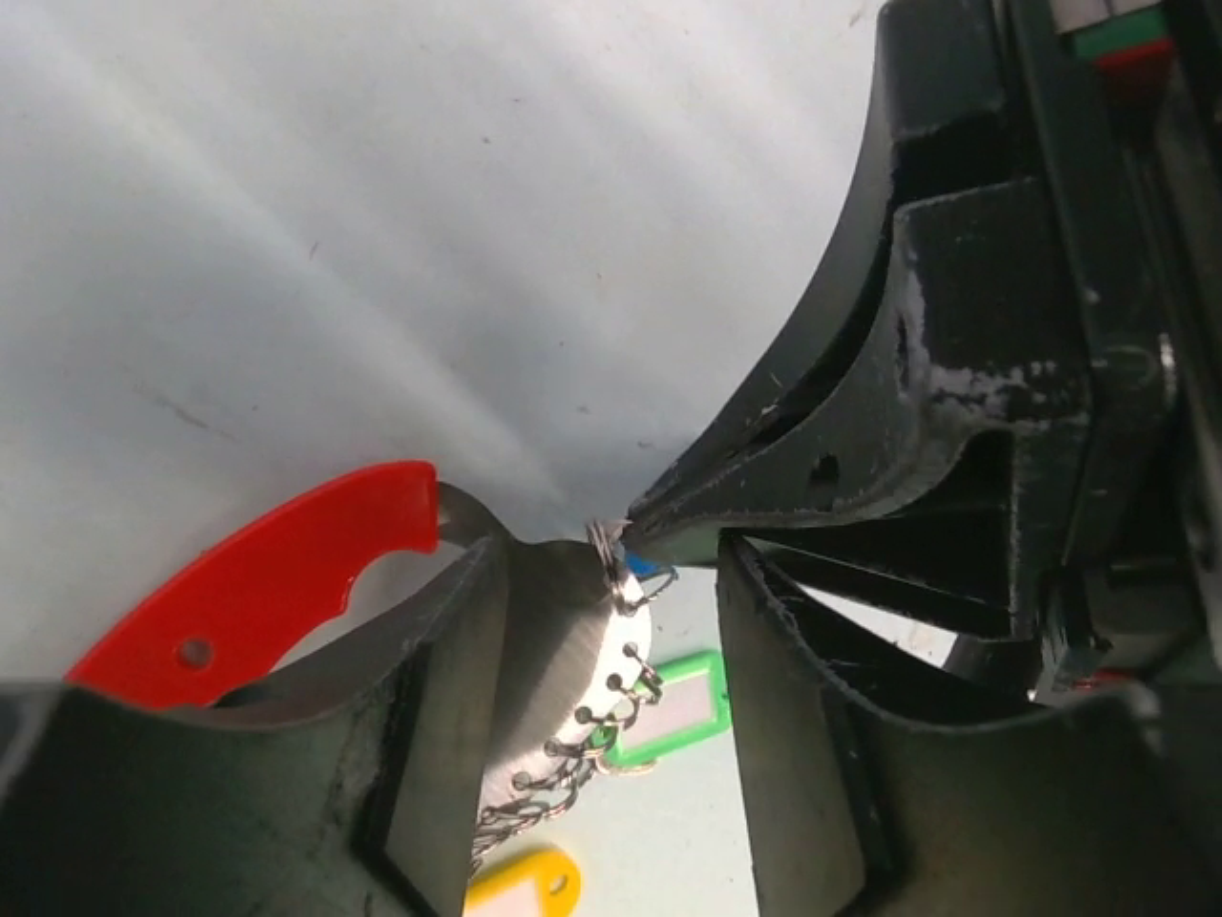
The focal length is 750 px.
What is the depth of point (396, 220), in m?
0.178
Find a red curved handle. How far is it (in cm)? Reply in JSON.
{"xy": [226, 619], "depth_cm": 15.5}
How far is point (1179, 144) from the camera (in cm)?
6.3
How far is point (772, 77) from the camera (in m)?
0.231
